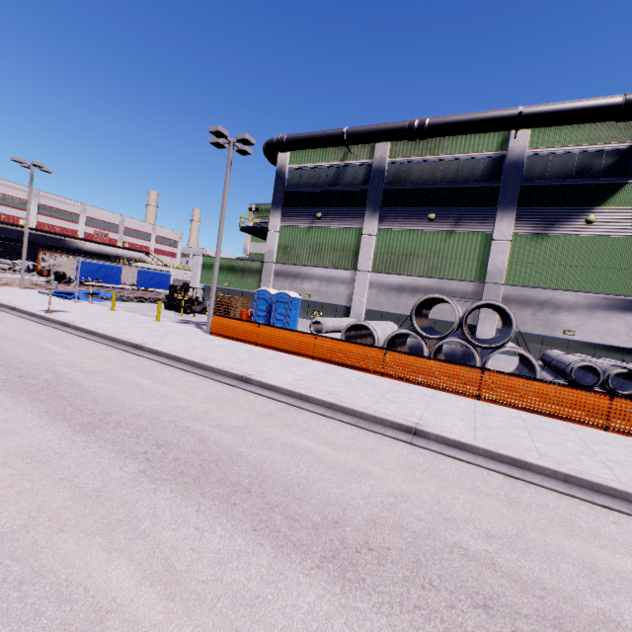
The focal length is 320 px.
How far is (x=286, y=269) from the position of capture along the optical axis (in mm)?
24922

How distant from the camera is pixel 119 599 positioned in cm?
280

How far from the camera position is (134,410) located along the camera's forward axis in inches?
264

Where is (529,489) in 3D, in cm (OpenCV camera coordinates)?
(390, 316, 577)

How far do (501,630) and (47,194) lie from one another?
265ft

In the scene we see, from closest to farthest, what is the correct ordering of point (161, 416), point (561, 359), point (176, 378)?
point (161, 416) < point (176, 378) < point (561, 359)

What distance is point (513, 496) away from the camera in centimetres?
546

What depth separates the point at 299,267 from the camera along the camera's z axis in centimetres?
2441

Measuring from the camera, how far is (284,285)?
82.0 feet

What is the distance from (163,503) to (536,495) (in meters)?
6.12

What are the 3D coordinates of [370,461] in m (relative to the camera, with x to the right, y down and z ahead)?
(1.03, 2.74, 5.95)

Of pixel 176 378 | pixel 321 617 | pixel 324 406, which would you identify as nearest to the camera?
pixel 321 617

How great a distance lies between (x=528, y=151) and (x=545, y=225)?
4.37m

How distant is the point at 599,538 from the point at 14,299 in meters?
26.5

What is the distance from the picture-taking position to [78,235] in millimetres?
61656

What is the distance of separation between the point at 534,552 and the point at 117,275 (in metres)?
35.9

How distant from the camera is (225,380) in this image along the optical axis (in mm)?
9453

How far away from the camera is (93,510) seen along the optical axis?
3.79 metres

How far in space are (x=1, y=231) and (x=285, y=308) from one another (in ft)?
205

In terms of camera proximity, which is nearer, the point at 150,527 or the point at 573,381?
the point at 150,527

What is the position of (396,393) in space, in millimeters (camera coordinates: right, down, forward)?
(2555, 2461, 10031)

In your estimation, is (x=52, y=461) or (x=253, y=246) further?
(x=253, y=246)
